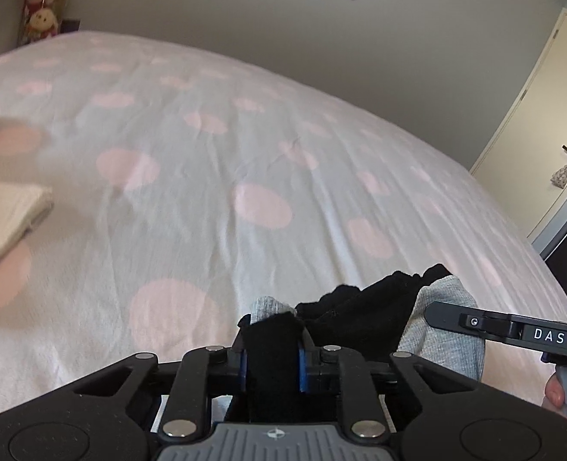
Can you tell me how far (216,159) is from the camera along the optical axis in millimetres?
378

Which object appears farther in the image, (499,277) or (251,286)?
(499,277)

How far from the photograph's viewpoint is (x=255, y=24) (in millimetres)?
1493

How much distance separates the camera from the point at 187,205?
29.2cm

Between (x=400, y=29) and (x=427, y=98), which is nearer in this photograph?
(x=400, y=29)

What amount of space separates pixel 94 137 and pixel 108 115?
0.067 m

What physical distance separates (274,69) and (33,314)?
1.802 metres

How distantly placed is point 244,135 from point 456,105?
1987 mm

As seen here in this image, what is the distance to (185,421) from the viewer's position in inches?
2.28

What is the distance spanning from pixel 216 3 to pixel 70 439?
1876 millimetres

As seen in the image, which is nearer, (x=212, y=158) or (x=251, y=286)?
(x=251, y=286)

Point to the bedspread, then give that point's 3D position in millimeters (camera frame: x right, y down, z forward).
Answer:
(196, 177), at (-93, -58, 332)

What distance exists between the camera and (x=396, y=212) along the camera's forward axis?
48.9 centimetres

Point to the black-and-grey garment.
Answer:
(364,315)

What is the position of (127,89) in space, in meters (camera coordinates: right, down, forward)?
(-0.255, -0.240, 0.453)

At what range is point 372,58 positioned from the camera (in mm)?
1654

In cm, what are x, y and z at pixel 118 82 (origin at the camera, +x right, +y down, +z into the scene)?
(-28.3, -26.4, 46.3)

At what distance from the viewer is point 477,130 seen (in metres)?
1.956

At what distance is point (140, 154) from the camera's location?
1.061ft
